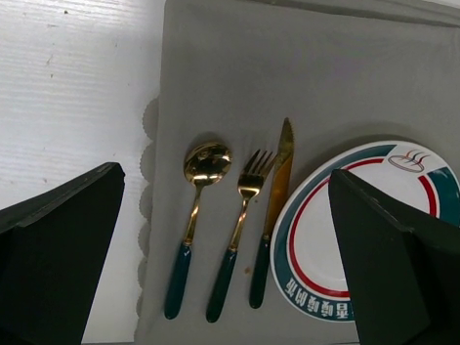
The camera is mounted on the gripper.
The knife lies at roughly 13.9 inches from the camera.
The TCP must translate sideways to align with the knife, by 1.7 inches right.
